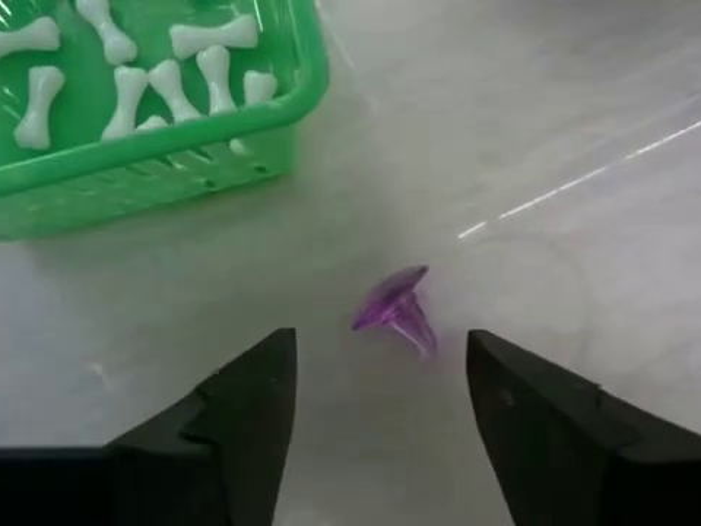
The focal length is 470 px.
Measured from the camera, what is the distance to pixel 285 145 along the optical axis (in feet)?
0.36

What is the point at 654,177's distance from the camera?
129 mm

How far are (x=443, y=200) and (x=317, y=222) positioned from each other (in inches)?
1.37

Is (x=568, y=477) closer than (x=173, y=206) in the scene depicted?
Yes

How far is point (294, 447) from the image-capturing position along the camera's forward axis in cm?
12.2

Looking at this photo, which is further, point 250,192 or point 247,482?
point 250,192

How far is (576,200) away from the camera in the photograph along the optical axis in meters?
0.13

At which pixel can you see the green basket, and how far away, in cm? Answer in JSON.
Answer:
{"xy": [89, 162], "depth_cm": 7.7}

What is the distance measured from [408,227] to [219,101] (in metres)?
0.06

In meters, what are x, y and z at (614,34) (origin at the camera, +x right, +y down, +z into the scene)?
(0.075, -0.065, 0.136)

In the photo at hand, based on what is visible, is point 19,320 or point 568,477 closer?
point 568,477

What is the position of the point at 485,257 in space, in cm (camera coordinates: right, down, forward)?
(3.6, -0.1, 12.7)

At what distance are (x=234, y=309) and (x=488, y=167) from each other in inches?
3.14

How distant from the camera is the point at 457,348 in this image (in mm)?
124

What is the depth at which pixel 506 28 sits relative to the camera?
0.14 m

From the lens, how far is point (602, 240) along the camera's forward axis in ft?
0.41

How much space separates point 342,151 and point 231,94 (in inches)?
1.43

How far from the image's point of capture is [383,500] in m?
0.12

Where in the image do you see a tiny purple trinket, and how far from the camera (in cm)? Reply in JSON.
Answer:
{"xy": [395, 309], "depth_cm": 12.5}
